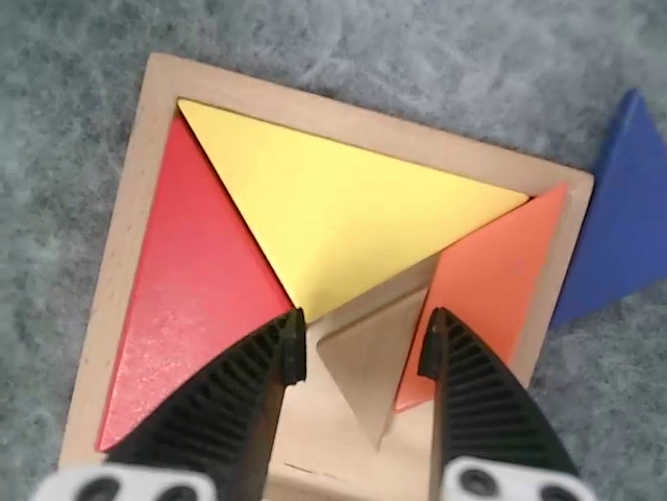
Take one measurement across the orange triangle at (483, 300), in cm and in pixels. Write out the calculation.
Actual size ≈ 2.6 cm
Endpoints: (431, 283), (526, 314)
Size in the image = √((526 − 431)² + (314 − 283)²) = 100 px
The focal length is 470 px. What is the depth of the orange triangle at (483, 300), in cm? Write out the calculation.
Depth = focal length × actual size ÷ size in the image = 470 × 2.6 ÷ 100 = 12.2 cm
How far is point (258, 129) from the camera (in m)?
0.127
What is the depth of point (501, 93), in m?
0.131
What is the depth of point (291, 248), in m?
0.129
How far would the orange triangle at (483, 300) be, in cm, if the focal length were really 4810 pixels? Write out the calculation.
Depth = focal length × actual size ÷ size in the image = 4810 × 2.6 ÷ 100 = 125.1 cm
